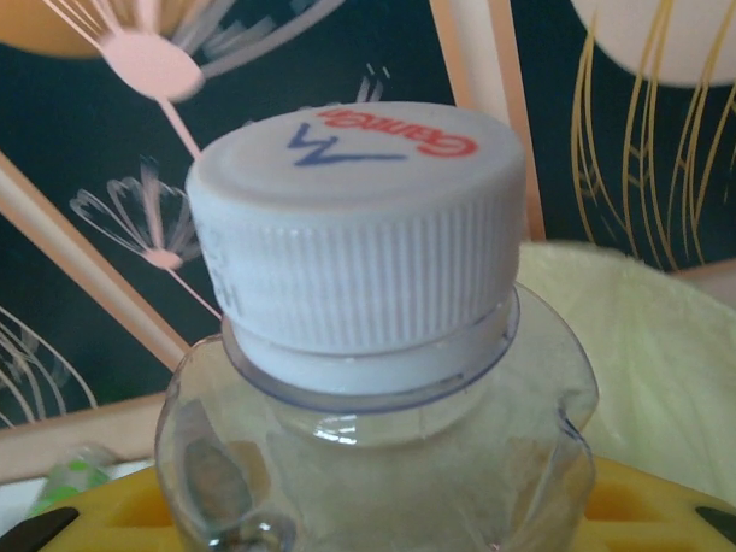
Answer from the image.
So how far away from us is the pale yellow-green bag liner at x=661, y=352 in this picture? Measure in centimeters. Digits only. 19.2
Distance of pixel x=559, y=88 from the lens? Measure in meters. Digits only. 0.301
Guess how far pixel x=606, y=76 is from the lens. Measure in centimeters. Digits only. 29.6
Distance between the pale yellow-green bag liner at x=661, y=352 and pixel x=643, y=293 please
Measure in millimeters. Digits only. 25
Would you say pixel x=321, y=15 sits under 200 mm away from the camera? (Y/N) N
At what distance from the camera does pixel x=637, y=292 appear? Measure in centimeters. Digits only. 19.6
